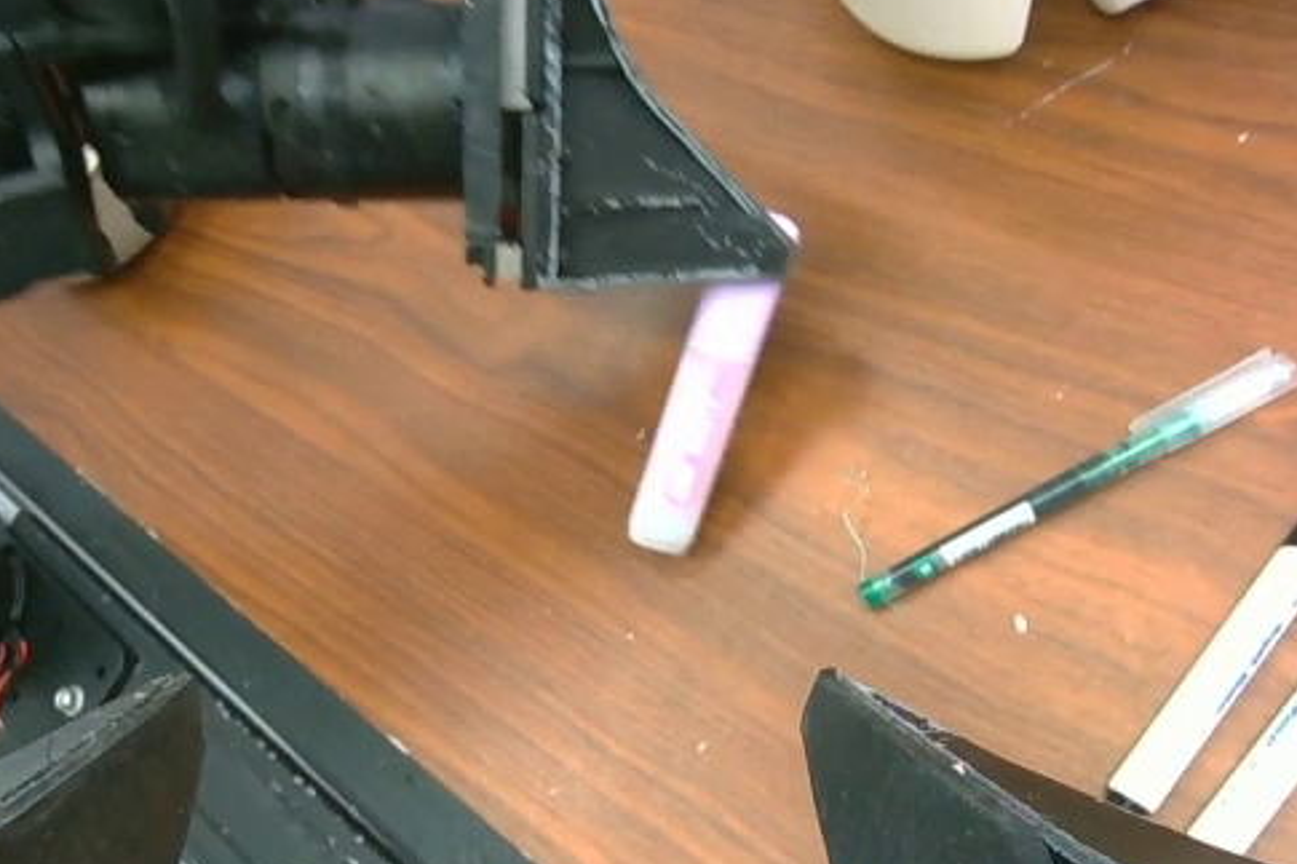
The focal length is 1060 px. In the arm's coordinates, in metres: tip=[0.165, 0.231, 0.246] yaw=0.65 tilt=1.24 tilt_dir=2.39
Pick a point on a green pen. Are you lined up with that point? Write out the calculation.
Green pen: pixel (1049, 493)
Where the gripper would land, going straight down: (818, 826)
Gap right in the image ~ 0.084 m
Gap up in the image ~ 0.098 m
Image right, in the arm's axes = (cos(yaw), sin(yaw)) = (cos(0.65), sin(0.65)) = (0.796, 0.605)
Image up, in the arm's axes = (-sin(yaw), cos(yaw)) = (-0.605, 0.796)
Move = gap right * image right + gap up * image up = 0.084 * (0.796, 0.605) + 0.098 * (-0.605, 0.796) = (0.008, 0.129) m
Target = tip + move = (0.165, 0.231) + (0.008, 0.129) = (0.173, 0.360) m
Length of the move = sqrt(0.008**2 + 0.129**2) = 0.129 m
Lined up (within 0.02 m)? 0.129 >= 0.02, so no
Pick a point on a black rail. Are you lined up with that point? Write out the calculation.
Black rail: pixel (303, 798)
Where the gripper would land, going straight down: (818, 826)
Gap right in the image ~ -0.205 m
Gap up in the image ~ 0.019 m
Image right, in the arm's axes = (cos(yaw), sin(yaw)) = (cos(0.65), sin(0.65)) = (0.796, 0.605)
Image up, in the arm's axes = (-sin(yaw), cos(yaw)) = (-0.605, 0.796)
Move = gap right * image right + gap up * image up = -0.205 * (0.796, 0.605) + 0.019 * (-0.605, 0.796) = (-0.175, -0.109) m
Target = tip + move = (0.165, 0.231) + (-0.175, -0.109) = (-0.010, 0.122) m
Length of the move = sqrt((-0.175)**2 + (-0.109)**2) = 0.206 m
Lined up (within 0.02 m)? 0.206 >= 0.02, so no
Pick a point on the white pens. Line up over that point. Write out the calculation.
White pens: pixel (1236, 688)
Where the gripper would land, going straight down: (818, 826)
Gap right in the image ~ 0.123 m
Gap up in the image ~ 0.032 m
Image right, in the arm's axes = (cos(yaw), sin(yaw)) = (cos(0.65), sin(0.65)) = (0.796, 0.605)
Image up, in the arm's axes = (-sin(yaw), cos(yaw)) = (-0.605, 0.796)
Move = gap right * image right + gap up * image up = 0.123 * (0.796, 0.605) + 0.032 * (-0.605, 0.796) = (0.079, 0.100) m
Target = tip + move = (0.165, 0.231) + (0.079, 0.100) = (0.244, 0.331) m
Length of the move = sqrt(0.079**2 + 0.100**2) = 0.127 m
Lined up to begin with (within 0.02 m)? 0.127 >= 0.02, so no
